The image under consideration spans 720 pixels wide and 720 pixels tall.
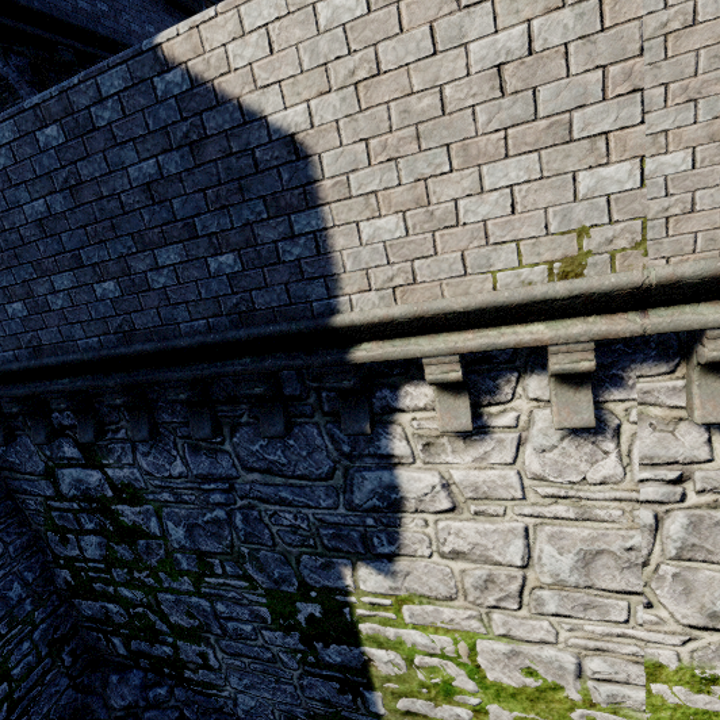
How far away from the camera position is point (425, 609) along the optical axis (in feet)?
17.5

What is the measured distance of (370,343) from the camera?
392 centimetres

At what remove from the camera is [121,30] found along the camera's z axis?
9.83 m

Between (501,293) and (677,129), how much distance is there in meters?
1.37

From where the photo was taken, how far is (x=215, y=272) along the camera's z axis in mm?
3960

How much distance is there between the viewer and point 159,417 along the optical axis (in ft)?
18.2

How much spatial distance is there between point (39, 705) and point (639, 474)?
10.1m

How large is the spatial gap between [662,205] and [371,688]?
6.73m

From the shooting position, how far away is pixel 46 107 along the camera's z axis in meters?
3.86

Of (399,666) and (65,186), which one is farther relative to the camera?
(399,666)

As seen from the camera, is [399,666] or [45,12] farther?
[45,12]

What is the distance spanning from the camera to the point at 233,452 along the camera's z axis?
211 inches

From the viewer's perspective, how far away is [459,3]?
109 inches

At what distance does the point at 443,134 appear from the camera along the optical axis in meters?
3.05

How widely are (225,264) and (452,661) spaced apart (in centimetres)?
543

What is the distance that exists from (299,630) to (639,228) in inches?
249

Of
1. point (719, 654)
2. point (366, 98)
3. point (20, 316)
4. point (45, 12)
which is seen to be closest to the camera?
point (366, 98)

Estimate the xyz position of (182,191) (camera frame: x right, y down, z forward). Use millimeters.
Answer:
(-1596, -1508, 3771)

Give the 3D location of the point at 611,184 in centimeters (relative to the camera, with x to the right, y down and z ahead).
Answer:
(162, -114, 289)

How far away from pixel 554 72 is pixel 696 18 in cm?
72

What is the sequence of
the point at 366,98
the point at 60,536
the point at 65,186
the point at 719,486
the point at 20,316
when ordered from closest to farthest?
the point at 366,98 < the point at 719,486 < the point at 65,186 < the point at 20,316 < the point at 60,536

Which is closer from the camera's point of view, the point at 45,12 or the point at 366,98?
the point at 366,98

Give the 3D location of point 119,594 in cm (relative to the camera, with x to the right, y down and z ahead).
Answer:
(-415, 404, 731)
